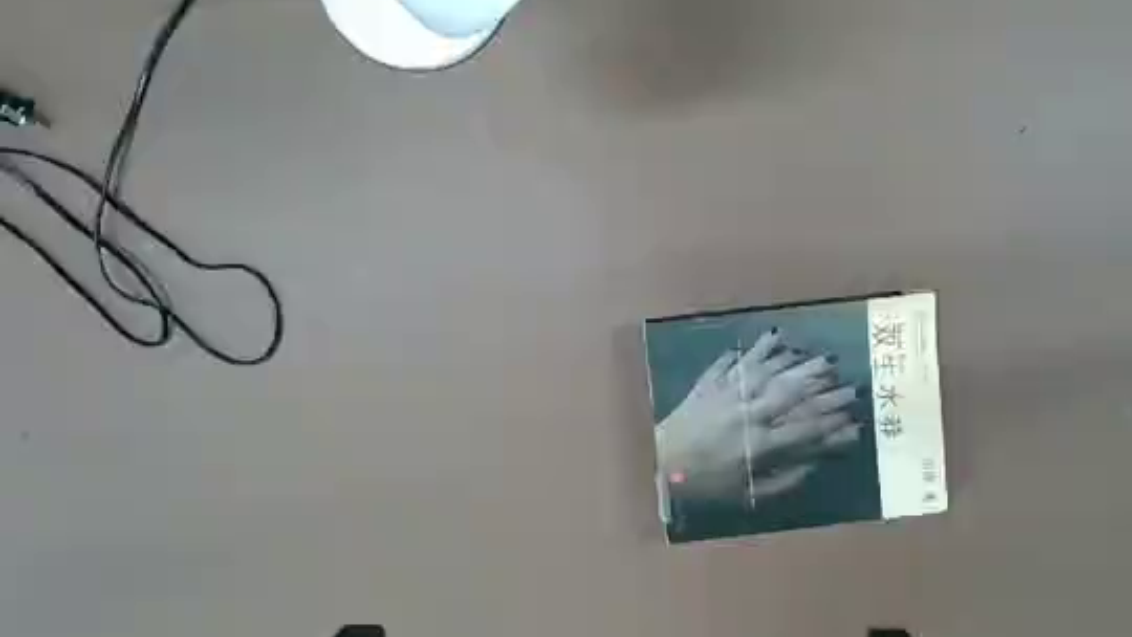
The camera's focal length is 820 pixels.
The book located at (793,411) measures 20.8 cm across.
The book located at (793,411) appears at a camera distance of 58.8 cm.
